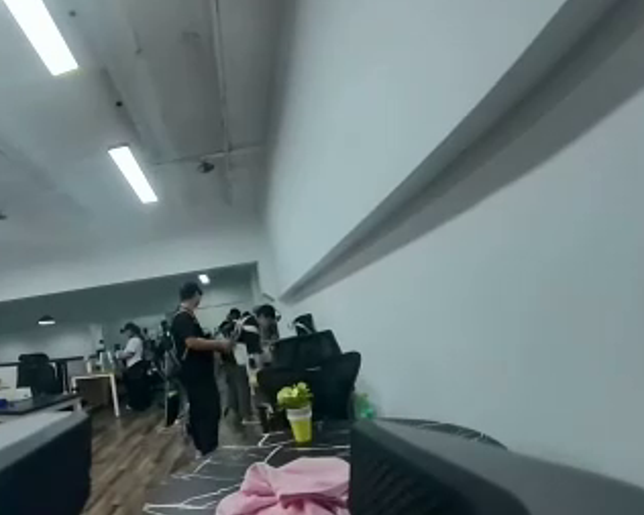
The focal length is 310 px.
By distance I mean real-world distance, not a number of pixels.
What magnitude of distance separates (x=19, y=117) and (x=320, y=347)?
11.019 ft

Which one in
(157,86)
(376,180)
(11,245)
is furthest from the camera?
(11,245)

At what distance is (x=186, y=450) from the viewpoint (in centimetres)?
246.6

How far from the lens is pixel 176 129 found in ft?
9.41

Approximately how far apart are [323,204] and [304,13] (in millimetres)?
1147

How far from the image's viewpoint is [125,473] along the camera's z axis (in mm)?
1871

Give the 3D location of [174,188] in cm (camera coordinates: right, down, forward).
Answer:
(-198.0, -99.0, 382.7)

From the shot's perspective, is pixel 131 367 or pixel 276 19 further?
pixel 131 367

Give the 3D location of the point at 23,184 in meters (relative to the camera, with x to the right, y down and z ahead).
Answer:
(-3.693, -1.024, 2.645)

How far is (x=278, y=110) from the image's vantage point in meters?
2.60

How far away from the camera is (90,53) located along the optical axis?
1.73m

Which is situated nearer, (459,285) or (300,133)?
(459,285)

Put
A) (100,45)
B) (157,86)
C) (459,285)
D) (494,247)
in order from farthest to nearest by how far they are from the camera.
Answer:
(157,86), (100,45), (459,285), (494,247)

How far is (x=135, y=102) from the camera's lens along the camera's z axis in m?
2.35

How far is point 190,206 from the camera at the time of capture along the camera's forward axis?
4443 mm

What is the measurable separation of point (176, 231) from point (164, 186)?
839 mm

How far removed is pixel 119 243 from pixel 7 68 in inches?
119.37

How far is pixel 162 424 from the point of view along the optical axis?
331.4cm

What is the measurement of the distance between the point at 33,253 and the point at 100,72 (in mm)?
3527

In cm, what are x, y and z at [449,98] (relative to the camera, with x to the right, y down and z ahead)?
(36.8, -42.7, 82.0)

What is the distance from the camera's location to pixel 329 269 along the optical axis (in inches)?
101.83

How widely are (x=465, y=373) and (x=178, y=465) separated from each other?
94.60 inches

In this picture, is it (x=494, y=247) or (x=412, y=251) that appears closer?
(x=494, y=247)
